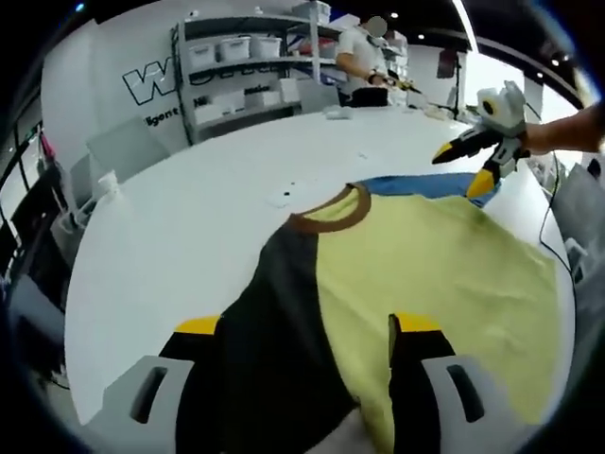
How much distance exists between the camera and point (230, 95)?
167.6cm

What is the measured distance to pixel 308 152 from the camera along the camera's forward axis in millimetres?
458

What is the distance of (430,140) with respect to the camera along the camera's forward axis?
23.01 inches

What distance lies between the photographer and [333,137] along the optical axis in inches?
21.90

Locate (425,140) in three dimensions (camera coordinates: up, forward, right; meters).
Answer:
(0.308, 0.576, 0.427)

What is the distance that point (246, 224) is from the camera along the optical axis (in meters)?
0.265

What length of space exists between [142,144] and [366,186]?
1.043 m

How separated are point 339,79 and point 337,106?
292.3 cm

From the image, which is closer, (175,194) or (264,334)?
(264,334)

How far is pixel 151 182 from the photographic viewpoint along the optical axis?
1.431ft

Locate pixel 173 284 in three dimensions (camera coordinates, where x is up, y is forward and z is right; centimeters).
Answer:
(-6.7, 19.0, -15.4)

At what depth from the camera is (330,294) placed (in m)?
0.175

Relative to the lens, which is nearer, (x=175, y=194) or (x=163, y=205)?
(x=163, y=205)

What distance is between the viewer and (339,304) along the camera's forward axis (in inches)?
6.56

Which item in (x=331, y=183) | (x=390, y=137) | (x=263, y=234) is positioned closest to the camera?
(x=263, y=234)

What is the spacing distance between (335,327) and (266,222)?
0.165 m

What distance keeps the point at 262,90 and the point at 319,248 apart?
2.764 meters

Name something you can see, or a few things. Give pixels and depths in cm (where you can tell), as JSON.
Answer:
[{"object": "brown collar", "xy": [331, 213], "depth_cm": 26.5}, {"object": "yellow T-shirt", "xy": [444, 255], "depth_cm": 19.7}, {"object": "person", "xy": [364, 57]}, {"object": "white table", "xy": [180, 227], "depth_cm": 27.0}, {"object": "blue sleeve", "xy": [416, 184], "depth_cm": 31.9}, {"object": "cable", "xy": [549, 208]}]
